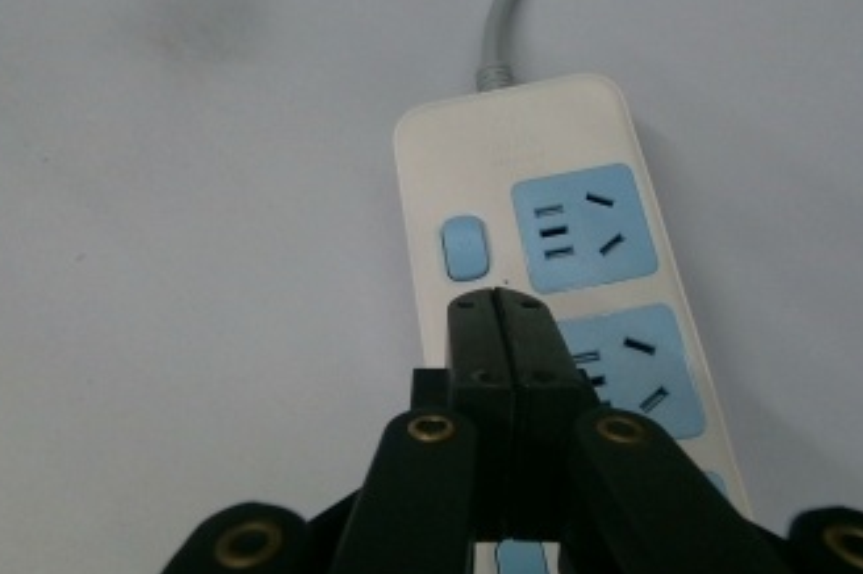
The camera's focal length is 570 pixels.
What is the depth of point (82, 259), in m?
0.205
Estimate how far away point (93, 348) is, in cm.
19.4
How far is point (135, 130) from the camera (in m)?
0.219
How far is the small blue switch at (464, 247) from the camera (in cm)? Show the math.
Physical span ≈ 1.1 cm
Edge pixels: (442, 251), (484, 245)
Span in the image = √((484 − 442)² + (251 − 245)²) = 42 px
Depth = focal length × physical span ÷ span in the image = 570 × 1.1 ÷ 42 = 14.9 cm
